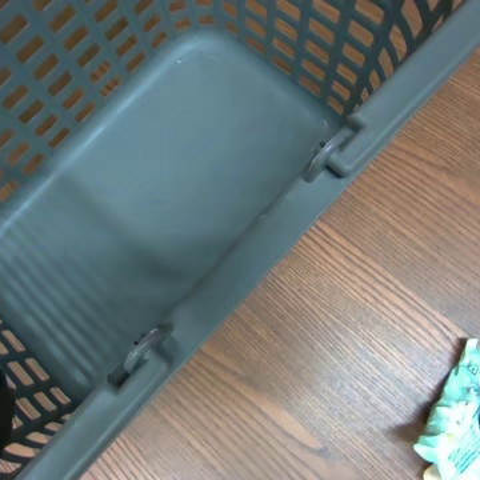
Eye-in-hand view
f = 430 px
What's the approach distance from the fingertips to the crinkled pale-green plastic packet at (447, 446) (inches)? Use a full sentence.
The approach-axis offset between the TCP and the crinkled pale-green plastic packet at (447, 446) is 6.6 in.
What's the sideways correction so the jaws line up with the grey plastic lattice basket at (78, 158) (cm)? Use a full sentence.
The lateral move that lines the hand up with the grey plastic lattice basket at (78, 158) is 15.5 cm to the left.
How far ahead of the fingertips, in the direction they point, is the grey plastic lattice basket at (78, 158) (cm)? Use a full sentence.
The axial distance from the jaws to the grey plastic lattice basket at (78, 158) is 37.1 cm.
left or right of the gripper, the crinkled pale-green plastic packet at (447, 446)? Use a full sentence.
From the hand's current position, the crinkled pale-green plastic packet at (447, 446) is to the right.
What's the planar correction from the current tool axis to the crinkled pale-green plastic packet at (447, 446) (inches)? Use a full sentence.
It's 7.0 in to the right and 8.9 in down in the gripper's frame.
